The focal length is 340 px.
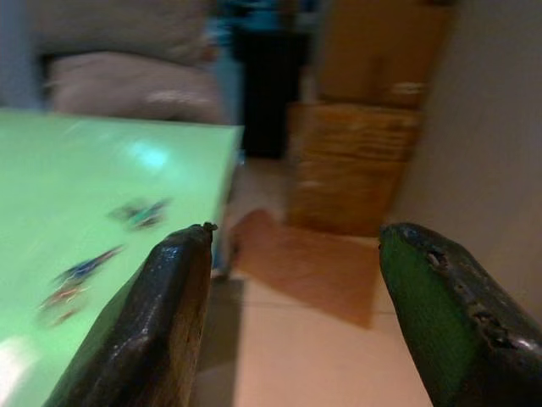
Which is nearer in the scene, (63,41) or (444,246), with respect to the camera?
(444,246)

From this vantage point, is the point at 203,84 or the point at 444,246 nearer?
the point at 444,246

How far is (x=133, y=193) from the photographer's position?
1.371ft

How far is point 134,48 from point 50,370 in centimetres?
80.9

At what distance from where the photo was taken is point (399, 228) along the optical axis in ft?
0.300

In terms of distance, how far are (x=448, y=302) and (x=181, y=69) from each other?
0.935 meters

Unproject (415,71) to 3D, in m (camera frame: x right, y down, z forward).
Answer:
(0.382, -0.340, 0.894)

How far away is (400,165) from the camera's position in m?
0.986

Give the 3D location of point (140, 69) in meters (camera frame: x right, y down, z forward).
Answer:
(-0.323, -0.330, 0.855)

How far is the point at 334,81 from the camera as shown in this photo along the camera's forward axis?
92.2 centimetres

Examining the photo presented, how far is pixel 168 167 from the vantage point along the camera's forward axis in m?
0.477

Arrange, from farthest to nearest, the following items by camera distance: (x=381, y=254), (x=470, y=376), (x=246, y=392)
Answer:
(x=246, y=392)
(x=381, y=254)
(x=470, y=376)

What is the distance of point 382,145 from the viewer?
3.143 feet

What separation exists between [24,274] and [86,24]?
74.1cm

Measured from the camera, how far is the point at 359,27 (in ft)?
2.793

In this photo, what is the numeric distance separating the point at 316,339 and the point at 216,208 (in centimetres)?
59.3

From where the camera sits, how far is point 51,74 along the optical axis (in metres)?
0.869
